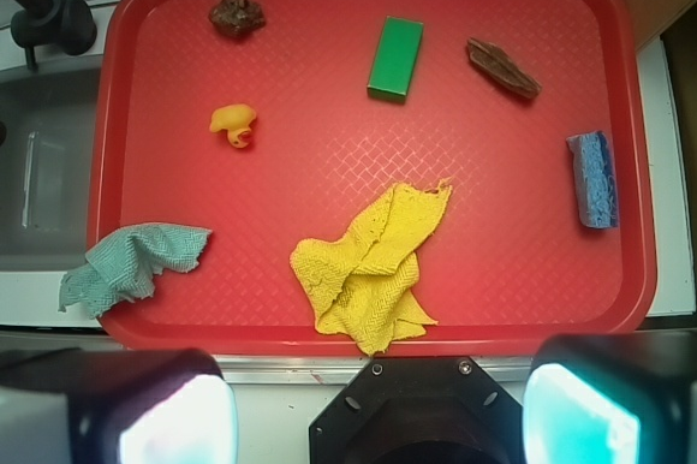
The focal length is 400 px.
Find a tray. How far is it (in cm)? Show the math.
Pixel: (131, 81)
Endpoints: (93, 158), (646, 154)
Span in pixels = √((646 - 93)² + (158 - 154)²) = 553 px
Physical span ≈ 41.1 cm
Distance from the camera = focal length × physical span / span in pixels = 400 × 41.1 / 553 = 29.7 cm
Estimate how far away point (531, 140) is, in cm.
29.5
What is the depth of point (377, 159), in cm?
29.7
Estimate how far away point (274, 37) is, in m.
0.312
